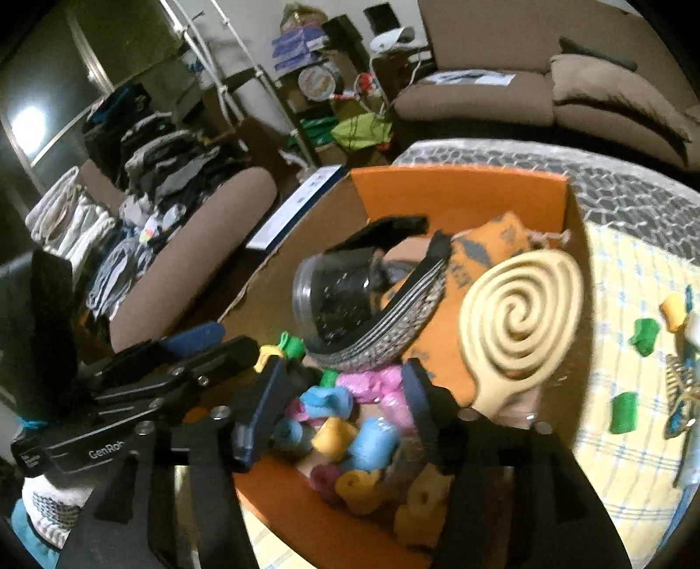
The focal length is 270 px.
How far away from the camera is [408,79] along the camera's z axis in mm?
821

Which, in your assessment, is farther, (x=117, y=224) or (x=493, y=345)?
(x=117, y=224)

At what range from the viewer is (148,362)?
14.8 centimetres

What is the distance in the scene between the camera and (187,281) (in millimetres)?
619

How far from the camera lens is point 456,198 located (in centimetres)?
22.6

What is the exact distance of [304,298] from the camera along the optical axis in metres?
0.20

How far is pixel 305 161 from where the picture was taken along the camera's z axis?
108.6 centimetres

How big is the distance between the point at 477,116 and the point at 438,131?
0.583ft

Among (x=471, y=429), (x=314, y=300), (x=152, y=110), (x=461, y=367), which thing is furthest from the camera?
(x=152, y=110)

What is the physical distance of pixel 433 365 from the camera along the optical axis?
17.6 cm

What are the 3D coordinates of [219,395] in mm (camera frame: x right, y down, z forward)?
(-101, 86, 192)

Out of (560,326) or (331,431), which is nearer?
(560,326)

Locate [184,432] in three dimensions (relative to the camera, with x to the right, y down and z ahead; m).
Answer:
(-0.048, 0.043, 0.063)

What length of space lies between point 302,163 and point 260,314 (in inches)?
38.91

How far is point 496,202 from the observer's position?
0.663 feet

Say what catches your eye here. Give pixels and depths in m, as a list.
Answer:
- spiral hairbrush [519,319]: 0.124 m

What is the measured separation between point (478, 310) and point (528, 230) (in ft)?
0.31

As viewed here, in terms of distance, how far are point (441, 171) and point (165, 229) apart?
75.0 cm
